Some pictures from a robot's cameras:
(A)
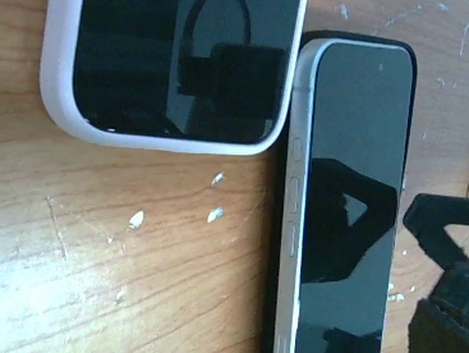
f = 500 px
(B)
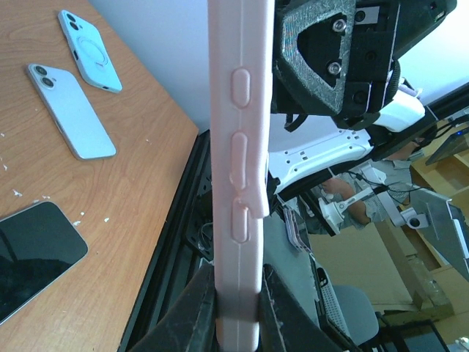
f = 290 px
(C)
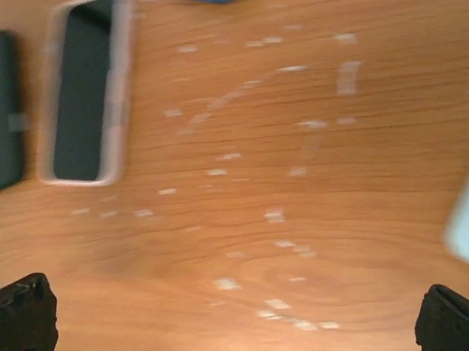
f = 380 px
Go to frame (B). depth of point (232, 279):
7.1cm
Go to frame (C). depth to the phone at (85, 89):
29.6cm
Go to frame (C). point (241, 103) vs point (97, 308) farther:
point (97, 308)
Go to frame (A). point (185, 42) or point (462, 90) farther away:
point (462, 90)
